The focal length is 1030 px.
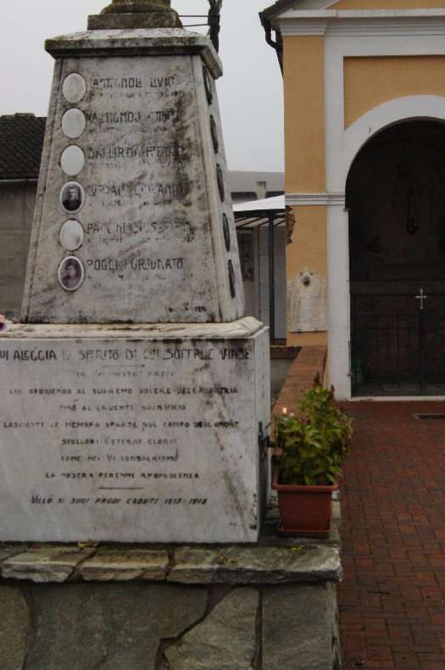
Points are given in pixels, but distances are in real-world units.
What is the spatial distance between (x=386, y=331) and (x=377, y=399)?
2.05 metres

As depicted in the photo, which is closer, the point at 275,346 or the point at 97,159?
the point at 97,159

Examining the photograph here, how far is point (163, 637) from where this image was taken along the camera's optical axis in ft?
12.2

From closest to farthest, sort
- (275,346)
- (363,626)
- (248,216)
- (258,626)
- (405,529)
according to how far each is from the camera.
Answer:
(258,626)
(363,626)
(405,529)
(275,346)
(248,216)

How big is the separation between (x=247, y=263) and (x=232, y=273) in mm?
18000

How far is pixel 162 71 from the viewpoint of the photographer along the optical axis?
13.4 ft

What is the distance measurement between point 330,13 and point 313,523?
38.5ft

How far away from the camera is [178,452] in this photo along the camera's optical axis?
3881 millimetres

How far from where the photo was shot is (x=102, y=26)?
13.8ft

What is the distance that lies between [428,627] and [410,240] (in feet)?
39.4

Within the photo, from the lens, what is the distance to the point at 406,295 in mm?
16724

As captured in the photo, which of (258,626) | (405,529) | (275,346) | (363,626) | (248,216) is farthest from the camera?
(248,216)

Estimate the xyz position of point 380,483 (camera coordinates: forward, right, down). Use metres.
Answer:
(9.27, 1.39, 1.31)

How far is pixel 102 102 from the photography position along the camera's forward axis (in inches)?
162

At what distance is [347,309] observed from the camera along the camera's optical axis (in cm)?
1472

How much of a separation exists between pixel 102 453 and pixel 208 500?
17.1 inches

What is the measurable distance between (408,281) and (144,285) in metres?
13.3

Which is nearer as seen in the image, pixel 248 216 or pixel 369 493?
pixel 369 493

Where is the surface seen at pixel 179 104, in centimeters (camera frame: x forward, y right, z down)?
(409, -17, -92)

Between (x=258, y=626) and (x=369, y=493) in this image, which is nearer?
(x=258, y=626)

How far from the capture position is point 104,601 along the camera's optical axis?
3.73 meters

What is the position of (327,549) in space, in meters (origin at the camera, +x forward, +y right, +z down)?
(3.85, 0.38, 0.78)

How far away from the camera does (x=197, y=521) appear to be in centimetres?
390
